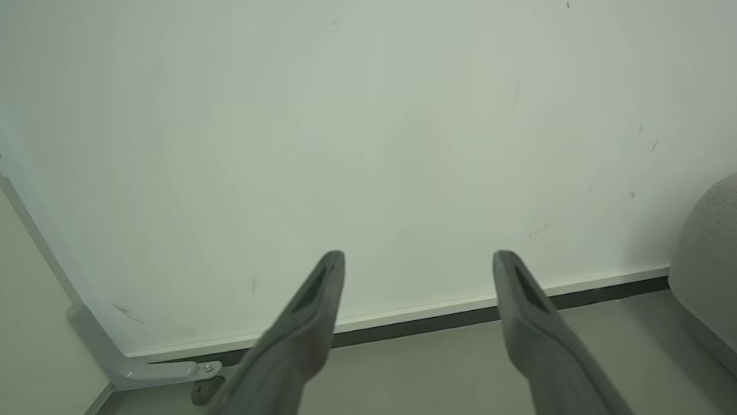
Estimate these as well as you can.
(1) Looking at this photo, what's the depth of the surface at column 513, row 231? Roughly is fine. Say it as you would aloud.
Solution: Sixty-eight centimetres.
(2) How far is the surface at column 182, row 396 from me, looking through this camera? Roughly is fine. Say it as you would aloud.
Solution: Seventy-two centimetres.
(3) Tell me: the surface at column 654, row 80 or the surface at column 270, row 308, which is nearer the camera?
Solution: The surface at column 654, row 80.
